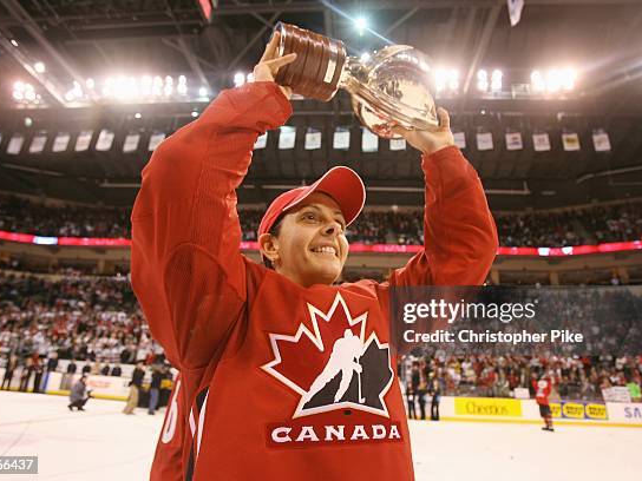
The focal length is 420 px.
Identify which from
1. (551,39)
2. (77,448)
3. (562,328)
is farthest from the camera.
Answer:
(551,39)

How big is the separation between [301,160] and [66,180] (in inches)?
514

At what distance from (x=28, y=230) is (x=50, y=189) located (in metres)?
2.89

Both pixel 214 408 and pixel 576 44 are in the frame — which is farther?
pixel 576 44

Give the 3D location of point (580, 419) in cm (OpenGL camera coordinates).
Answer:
(575, -397, -933)

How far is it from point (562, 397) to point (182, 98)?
46.8 feet

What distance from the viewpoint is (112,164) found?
1985 centimetres

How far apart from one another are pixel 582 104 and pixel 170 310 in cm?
1575

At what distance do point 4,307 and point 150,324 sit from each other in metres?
20.6

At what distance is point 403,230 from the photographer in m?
20.3

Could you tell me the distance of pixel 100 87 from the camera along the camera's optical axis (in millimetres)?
15059

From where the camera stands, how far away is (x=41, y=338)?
46.2ft

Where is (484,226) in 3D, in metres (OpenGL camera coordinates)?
(0.51, 0.04, -1.30)

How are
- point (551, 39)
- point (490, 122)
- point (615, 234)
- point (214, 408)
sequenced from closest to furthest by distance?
point (214, 408) → point (551, 39) → point (490, 122) → point (615, 234)

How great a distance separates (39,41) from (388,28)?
9.33 metres

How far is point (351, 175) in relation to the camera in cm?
134

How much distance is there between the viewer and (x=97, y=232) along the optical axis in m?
20.8

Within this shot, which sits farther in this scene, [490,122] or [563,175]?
[563,175]

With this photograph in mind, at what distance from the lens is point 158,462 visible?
3.78ft

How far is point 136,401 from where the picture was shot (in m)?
8.57

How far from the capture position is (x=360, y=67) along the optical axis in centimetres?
137

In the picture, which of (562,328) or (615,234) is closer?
(562,328)

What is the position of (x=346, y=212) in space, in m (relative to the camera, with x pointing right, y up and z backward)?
(0.09, 0.09, -1.42)
